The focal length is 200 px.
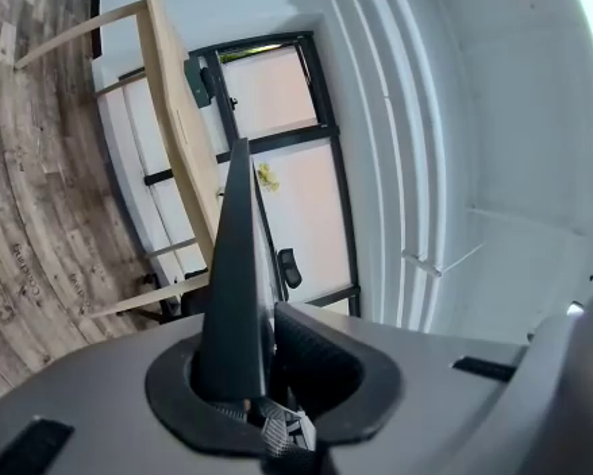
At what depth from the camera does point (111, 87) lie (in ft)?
2.564

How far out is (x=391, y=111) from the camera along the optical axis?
1252mm

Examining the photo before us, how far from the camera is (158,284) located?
1.297m

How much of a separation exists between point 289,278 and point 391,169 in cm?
121.8

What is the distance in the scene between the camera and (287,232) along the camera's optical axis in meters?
1.912

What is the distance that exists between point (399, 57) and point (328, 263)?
6.232 feet

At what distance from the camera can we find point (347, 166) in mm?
1767

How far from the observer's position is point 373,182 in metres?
1.667

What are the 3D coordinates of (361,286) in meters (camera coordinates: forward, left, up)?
(2.351, -0.752, -0.576)

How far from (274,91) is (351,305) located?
8.133ft

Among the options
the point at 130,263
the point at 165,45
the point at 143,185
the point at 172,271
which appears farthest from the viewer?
the point at 172,271

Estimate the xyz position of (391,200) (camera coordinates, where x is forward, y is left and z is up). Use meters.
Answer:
(1.634, -0.794, 0.294)

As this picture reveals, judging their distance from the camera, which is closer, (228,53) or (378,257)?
(228,53)

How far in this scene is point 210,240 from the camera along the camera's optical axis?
0.703 metres

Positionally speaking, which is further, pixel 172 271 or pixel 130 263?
pixel 172 271

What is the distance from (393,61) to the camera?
3.249 ft

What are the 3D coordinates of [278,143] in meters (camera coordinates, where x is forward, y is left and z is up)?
(1.527, 0.130, 0.756)

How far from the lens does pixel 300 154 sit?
1695 mm

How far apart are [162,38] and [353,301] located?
275.5cm

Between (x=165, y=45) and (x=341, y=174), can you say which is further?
(x=341, y=174)

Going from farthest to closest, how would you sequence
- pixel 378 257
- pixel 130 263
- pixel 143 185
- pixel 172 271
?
pixel 378 257, pixel 172 271, pixel 143 185, pixel 130 263

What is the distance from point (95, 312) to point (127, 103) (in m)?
1.587

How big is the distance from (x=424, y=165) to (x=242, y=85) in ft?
5.262
